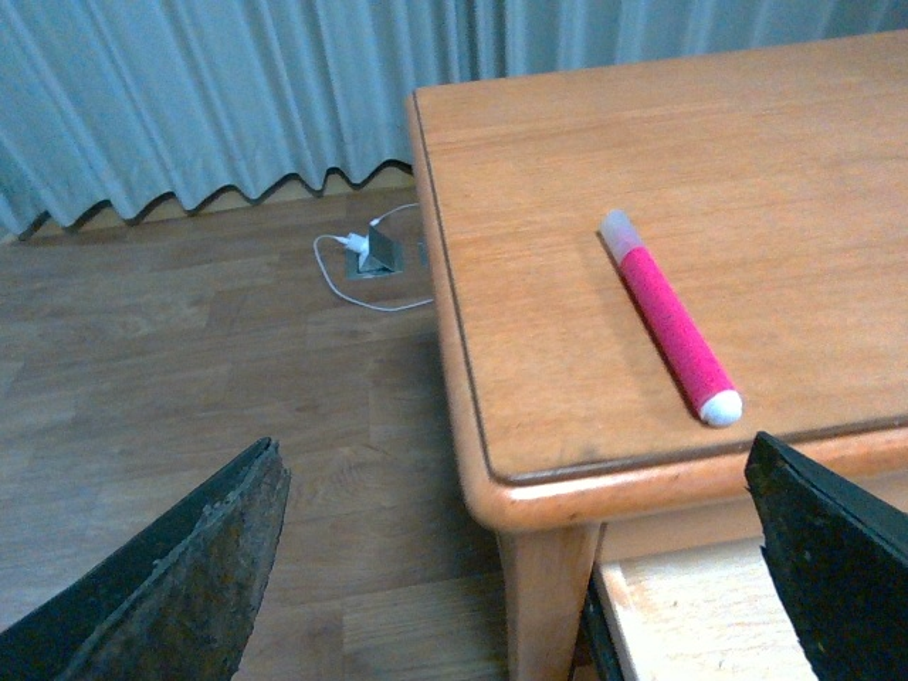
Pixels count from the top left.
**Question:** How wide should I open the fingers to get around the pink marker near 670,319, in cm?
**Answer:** 1.7 centimeters

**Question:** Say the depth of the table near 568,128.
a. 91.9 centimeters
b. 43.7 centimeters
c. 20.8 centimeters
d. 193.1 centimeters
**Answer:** b

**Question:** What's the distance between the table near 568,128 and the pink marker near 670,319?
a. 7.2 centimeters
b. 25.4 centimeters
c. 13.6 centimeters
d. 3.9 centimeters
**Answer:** b

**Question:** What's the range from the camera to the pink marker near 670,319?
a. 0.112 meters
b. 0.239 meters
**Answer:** b

